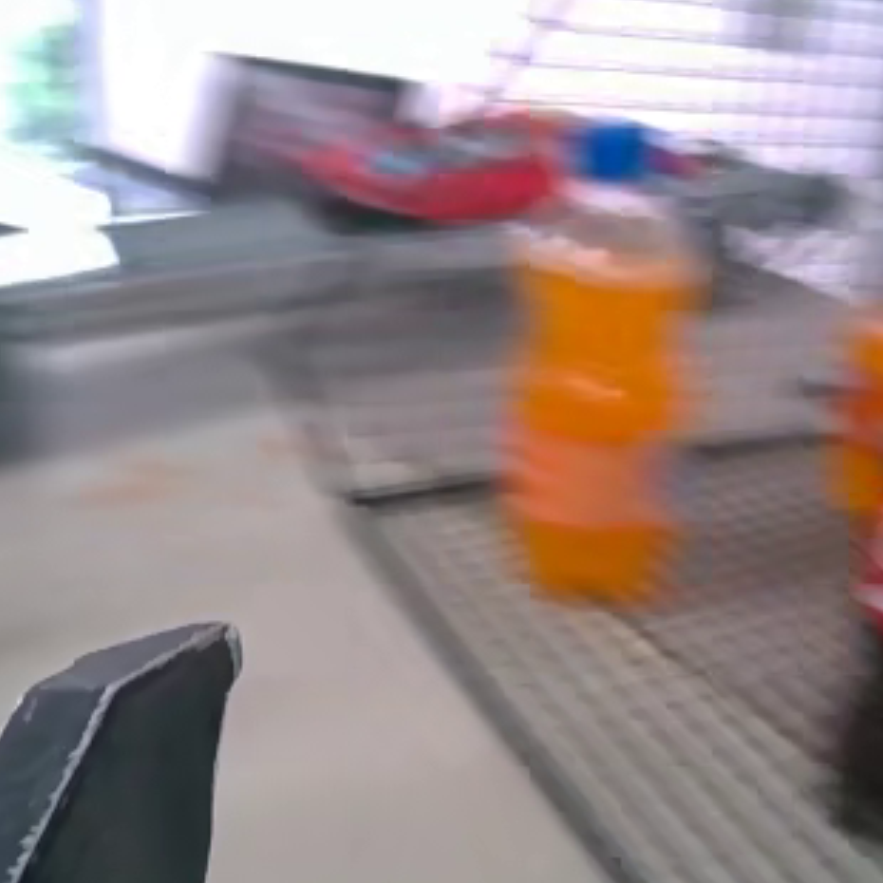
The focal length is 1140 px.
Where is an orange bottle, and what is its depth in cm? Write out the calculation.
Pixel: (608, 274)
Opposite edges: (592, 599), (613, 123)
Apparent size = sqrt((613 - 592)^2 + (599 - 123)^2) = 476 px
Actual size: about 15.6 cm
Distance = focal length * actual size / apparent size = 1140 * 15.6 / 476 = 37.4 cm
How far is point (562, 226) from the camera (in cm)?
35.7
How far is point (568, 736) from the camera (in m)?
0.331
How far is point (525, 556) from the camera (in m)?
0.405
